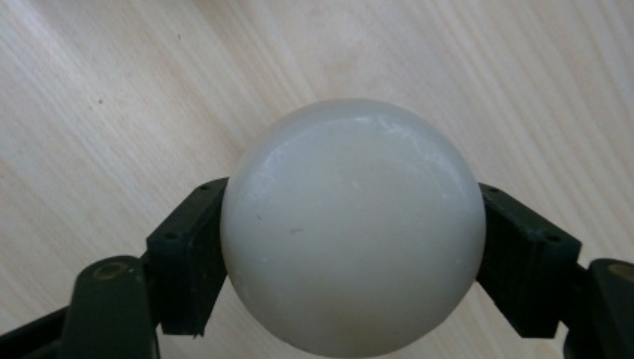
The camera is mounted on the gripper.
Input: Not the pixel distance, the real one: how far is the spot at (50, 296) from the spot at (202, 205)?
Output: 12.1 centimeters
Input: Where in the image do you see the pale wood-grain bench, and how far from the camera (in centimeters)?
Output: (112, 97), 13.6 centimeters
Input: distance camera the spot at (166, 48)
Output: 13.7 centimeters
